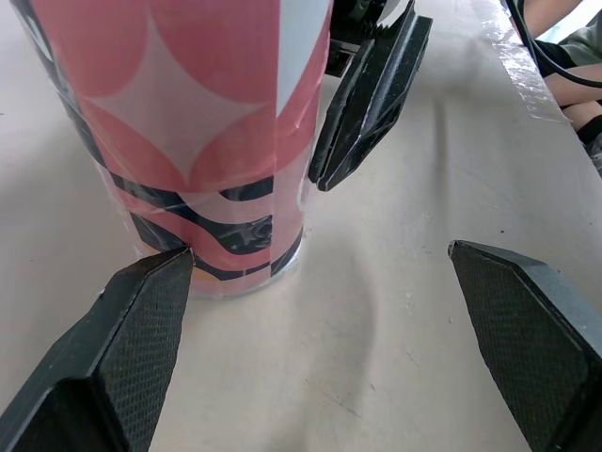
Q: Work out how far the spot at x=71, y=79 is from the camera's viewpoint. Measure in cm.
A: 6.5 centimetres.
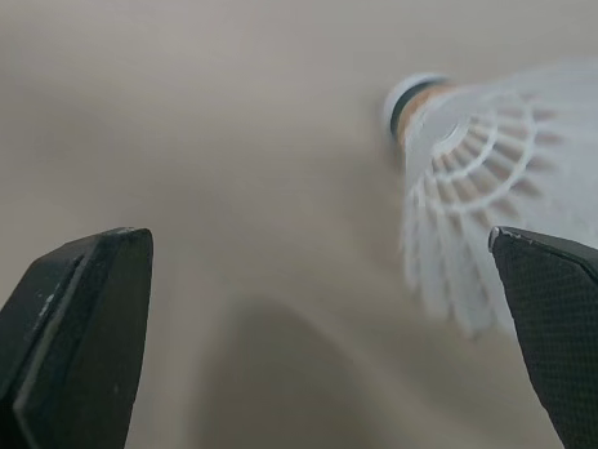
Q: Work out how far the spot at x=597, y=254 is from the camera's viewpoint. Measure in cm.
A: 8.1 centimetres.
